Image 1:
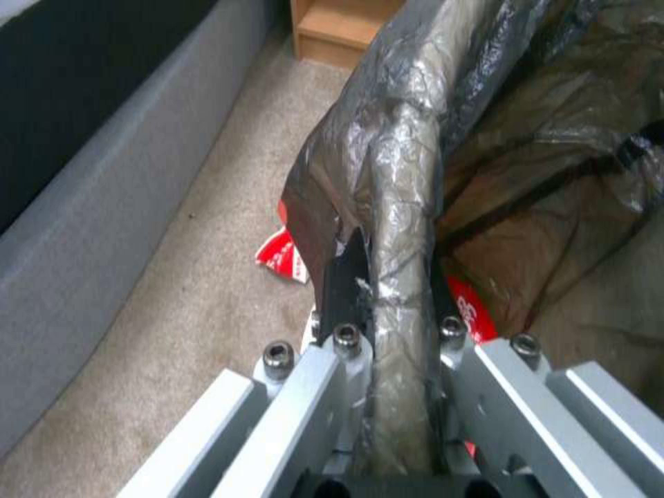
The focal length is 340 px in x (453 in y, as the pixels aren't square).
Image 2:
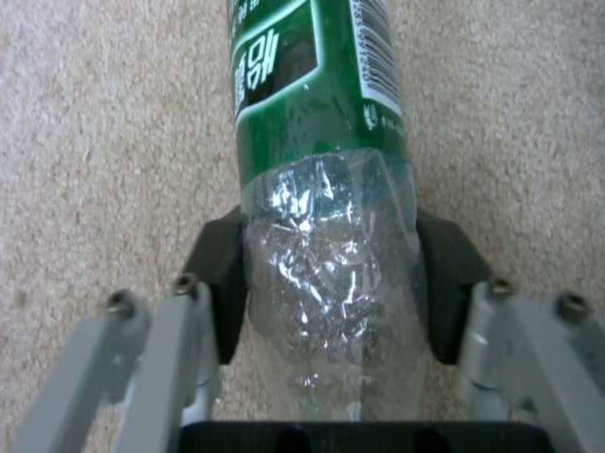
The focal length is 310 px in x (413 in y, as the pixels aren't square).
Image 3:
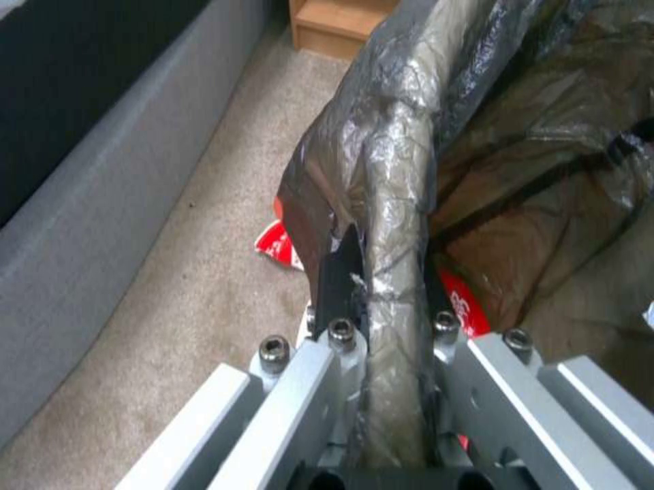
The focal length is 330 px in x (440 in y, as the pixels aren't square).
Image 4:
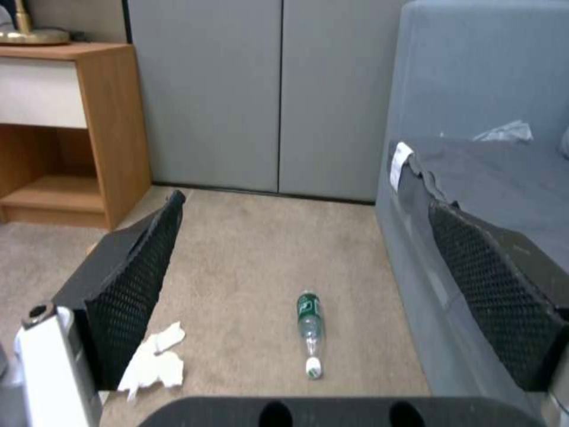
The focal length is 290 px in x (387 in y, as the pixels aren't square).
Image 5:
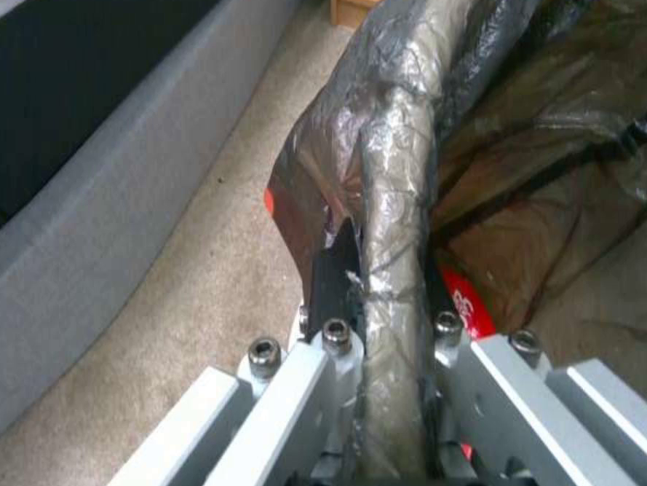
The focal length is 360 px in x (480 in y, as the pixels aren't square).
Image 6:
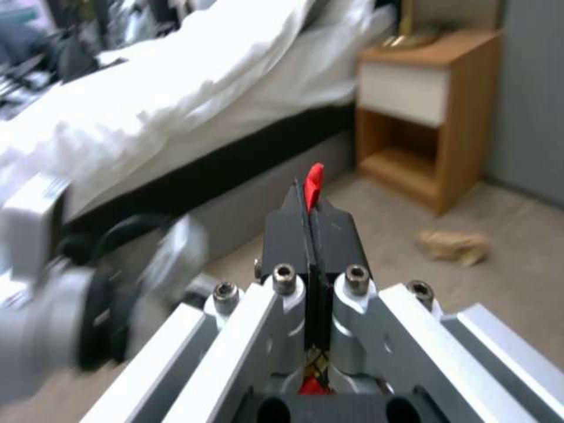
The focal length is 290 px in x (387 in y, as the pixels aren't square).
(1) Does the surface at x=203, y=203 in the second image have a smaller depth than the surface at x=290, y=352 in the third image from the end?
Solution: yes
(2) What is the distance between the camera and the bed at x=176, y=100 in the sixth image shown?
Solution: 0.821 m
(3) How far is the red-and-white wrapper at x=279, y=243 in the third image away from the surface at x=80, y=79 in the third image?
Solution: 0.312 m
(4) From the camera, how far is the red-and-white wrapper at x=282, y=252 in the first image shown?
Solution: 0.557 m
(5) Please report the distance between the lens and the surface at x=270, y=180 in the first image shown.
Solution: 0.688 m
